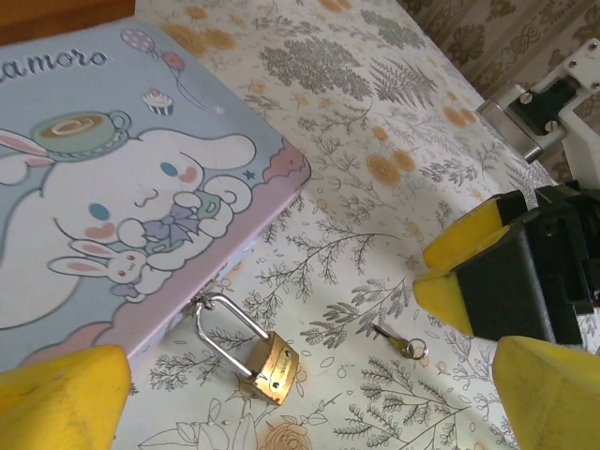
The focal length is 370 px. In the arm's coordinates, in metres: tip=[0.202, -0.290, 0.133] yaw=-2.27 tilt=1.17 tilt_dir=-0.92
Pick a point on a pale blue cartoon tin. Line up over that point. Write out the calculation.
Pale blue cartoon tin: at (123, 179)
Going straight down, the gripper lands at: (200, 428)
Error right in the image ~ -0.061 m
Error up in the image ~ 0.073 m
Image right, in the arm's axes = (cos(yaw), sin(yaw)) = (cos(-2.27), sin(-2.27)) = (-0.644, -0.765)
Image up, in the arm's axes = (-sin(yaw), cos(yaw)) = (0.765, -0.644)
Move = error right * image right + error up * image up = -0.061 * (-0.644, -0.765) + 0.073 * (0.765, -0.644) = (0.095, 0.000) m
Goal = tip + move = (0.202, -0.290) + (0.095, 0.000) = (0.297, -0.290) m
Distance to move = sqrt(0.095**2 + 0.000**2) = 0.095 m
Lined up to begin with (within 0.02 m)? 0.095 >= 0.02, so no
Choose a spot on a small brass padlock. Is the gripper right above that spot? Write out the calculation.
Small brass padlock: at (267, 367)
Going straight down, the gripper lands at: (200, 428)
Error right in the image ~ 0.025 m
Error up in the image ~ 0.026 m
Image right, in the arm's axes = (cos(yaw), sin(yaw)) = (cos(-2.27), sin(-2.27)) = (-0.644, -0.765)
Image up, in the arm's axes = (-sin(yaw), cos(yaw)) = (0.765, -0.644)
Move = error right * image right + error up * image up = 0.025 * (-0.644, -0.765) + 0.026 * (0.765, -0.644) = (0.004, -0.036) m
Goal = tip + move = (0.202, -0.290) + (0.004, -0.036) = (0.206, -0.326) m
Distance to move = sqrt(0.004**2 + (-0.036)**2) = 0.036 m
Lined up (within 0.02 m)? 0.036 >= 0.02, so no
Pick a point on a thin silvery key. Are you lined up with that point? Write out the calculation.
Thin silvery key: at (398, 342)
Going straight down, the gripper lands at: (200, 428)
Error right in the image ~ 0.129 m
Error up in the image ~ 0.061 m
Image right, in the arm's axes = (cos(yaw), sin(yaw)) = (cos(-2.27), sin(-2.27)) = (-0.644, -0.765)
Image up, in the arm's axes = (-sin(yaw), cos(yaw)) = (0.765, -0.644)
Move = error right * image right + error up * image up = 0.129 * (-0.644, -0.765) + 0.061 * (0.765, -0.644) = (-0.036, -0.138) m
Goal = tip + move = (0.202, -0.290) + (-0.036, -0.138) = (0.166, -0.428) m
Distance to move = sqrt((-0.036)**2 + (-0.138)**2) = 0.143 m
Lined up (within 0.02 m)? 0.143 >= 0.02, so no
